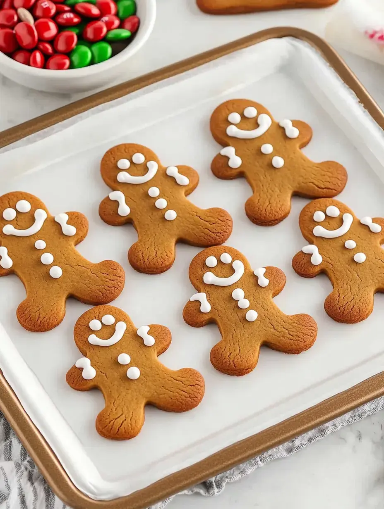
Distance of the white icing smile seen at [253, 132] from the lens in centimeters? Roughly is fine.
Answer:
65cm.
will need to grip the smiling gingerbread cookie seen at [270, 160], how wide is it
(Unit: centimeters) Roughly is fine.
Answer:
7cm.
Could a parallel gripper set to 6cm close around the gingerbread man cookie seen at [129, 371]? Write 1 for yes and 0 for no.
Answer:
0
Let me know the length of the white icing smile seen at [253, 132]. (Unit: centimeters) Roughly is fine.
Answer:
3cm.
